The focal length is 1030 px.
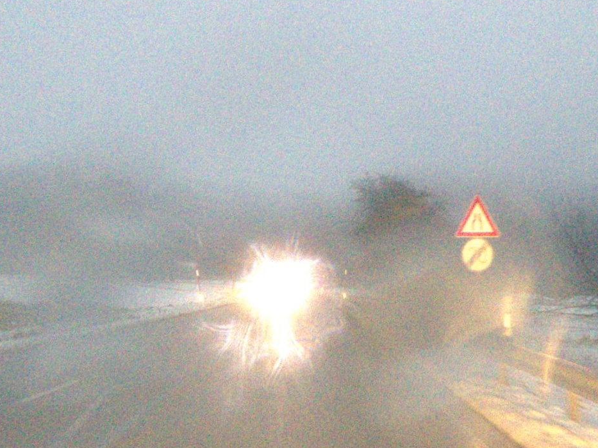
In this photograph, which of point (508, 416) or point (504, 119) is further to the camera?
point (504, 119)

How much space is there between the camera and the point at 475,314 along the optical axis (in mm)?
14757

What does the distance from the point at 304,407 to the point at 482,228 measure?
7937 mm

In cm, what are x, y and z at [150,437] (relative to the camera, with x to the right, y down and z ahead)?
(-140, 191, 970)

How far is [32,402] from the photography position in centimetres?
1262

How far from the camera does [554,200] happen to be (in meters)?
18.4

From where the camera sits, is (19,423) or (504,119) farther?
(504,119)

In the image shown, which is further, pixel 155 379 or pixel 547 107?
pixel 547 107

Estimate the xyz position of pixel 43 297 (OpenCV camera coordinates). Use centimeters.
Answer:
(-1051, 291, 4294)

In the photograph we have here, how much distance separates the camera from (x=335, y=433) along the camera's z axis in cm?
979

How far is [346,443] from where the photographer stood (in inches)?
367

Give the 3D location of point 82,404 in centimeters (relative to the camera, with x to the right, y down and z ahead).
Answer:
(-256, 204, 1222)

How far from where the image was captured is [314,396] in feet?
41.9

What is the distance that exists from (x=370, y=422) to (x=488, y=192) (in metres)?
9.20

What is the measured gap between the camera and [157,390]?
1365cm

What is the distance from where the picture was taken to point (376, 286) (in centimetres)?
1892

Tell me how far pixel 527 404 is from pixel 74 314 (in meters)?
35.5

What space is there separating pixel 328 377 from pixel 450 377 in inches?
74.5

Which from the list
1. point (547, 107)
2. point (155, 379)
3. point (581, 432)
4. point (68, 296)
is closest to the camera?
point (581, 432)

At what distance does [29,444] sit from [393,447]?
331 cm

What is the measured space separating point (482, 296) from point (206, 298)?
51.6 m

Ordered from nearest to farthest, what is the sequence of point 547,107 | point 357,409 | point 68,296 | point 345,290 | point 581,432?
point 581,432 → point 357,409 → point 547,107 → point 68,296 → point 345,290

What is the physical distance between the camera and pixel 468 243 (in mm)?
18766
